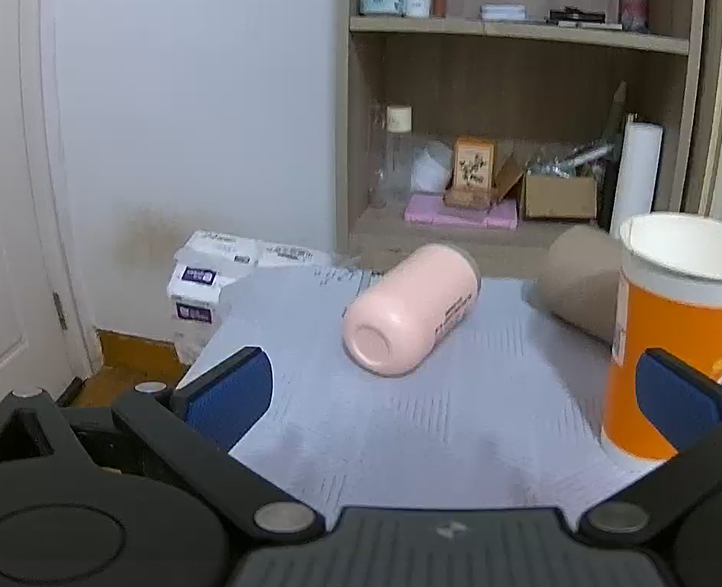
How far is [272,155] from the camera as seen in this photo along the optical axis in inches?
46.28

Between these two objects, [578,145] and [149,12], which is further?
[149,12]

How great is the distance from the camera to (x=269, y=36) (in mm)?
1059

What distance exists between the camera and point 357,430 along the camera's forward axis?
0.33m

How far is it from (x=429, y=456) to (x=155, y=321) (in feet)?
4.26

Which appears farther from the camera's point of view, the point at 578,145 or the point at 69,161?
the point at 69,161

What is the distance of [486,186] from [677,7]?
42.9cm

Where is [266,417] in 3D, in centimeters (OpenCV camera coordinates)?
(-5.9, 7.7, 34.4)

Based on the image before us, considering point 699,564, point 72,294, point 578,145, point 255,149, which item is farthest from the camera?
point 72,294

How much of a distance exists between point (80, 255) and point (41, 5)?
65.9 cm

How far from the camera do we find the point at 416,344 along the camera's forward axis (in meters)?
0.36

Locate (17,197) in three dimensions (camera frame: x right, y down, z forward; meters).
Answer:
(-0.846, -0.200, 1.188)

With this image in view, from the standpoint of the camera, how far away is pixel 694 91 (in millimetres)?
617

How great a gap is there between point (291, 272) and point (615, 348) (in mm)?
322

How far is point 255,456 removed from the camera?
1.020ft

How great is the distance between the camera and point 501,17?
73.4cm

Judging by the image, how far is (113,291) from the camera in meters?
1.45

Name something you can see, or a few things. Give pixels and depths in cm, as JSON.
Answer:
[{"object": "orange paper cup", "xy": [684, 328], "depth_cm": 23.4}, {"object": "tan cup", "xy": [581, 283], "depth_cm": 39.5}, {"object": "grey table", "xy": [456, 419], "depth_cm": 34.1}, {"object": "pink cup", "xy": [415, 310], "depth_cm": 36.5}]
